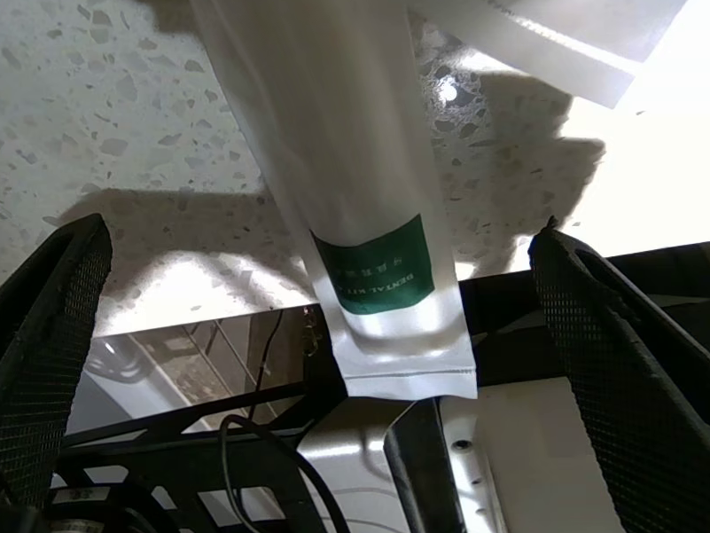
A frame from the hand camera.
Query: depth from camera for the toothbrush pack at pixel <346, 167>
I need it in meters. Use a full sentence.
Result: In this image, the depth of the toothbrush pack at pixel <346, 167> is roughly 0.105 m.
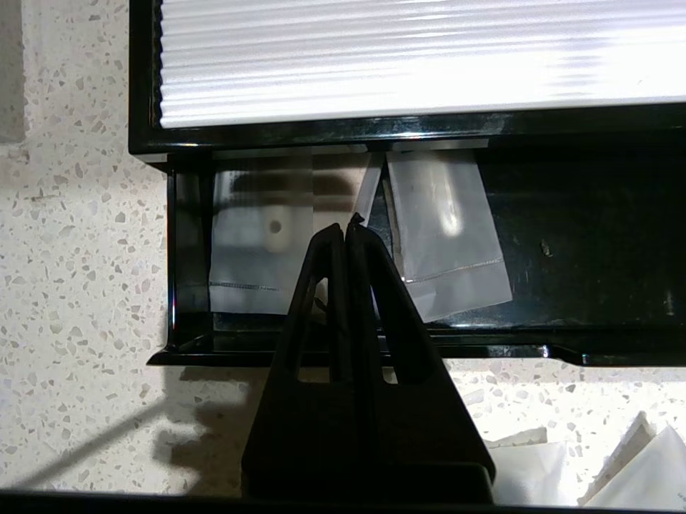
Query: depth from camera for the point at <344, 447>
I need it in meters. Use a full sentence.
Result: In this image, the depth of the point at <344, 447> is roughly 0.071 m.
